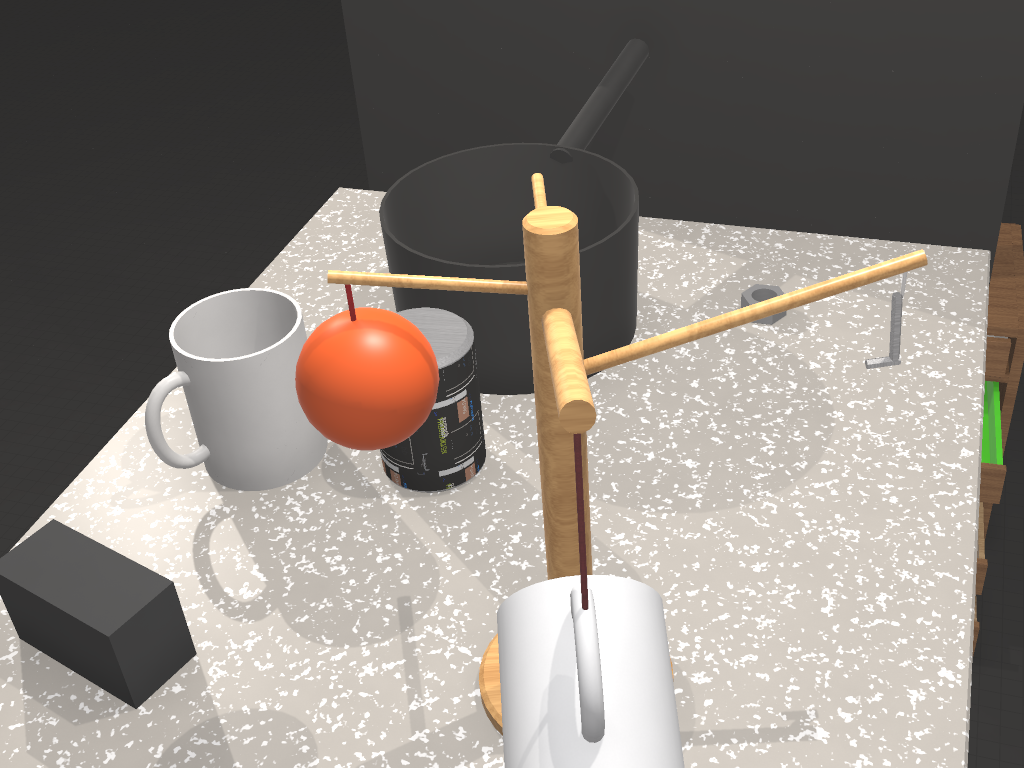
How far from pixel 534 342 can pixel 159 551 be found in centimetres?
38.4

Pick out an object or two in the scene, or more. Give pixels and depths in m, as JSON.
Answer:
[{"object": "ball", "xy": [367, 379], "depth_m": 0.546}, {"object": "mug", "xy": [240, 392], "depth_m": 0.822}]

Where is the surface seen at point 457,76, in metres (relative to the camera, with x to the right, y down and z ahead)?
(-0.054, -0.304, 1.225)

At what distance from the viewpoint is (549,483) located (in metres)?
0.611

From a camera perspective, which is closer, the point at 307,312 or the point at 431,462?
the point at 431,462

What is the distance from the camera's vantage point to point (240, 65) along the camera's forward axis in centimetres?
397.4

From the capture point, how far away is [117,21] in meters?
4.394

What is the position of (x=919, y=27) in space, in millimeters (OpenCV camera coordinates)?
(348, -305, 1058)

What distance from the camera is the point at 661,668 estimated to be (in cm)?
56.4

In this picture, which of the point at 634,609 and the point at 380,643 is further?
the point at 380,643

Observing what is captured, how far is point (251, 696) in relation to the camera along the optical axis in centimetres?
72.4

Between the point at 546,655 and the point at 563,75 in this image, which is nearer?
the point at 546,655

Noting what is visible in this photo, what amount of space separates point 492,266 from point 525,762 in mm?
417

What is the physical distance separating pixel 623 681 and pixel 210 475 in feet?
1.435

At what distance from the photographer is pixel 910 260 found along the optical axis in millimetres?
554

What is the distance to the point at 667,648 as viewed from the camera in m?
0.582

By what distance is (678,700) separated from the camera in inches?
27.57

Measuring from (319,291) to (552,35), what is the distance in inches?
13.13
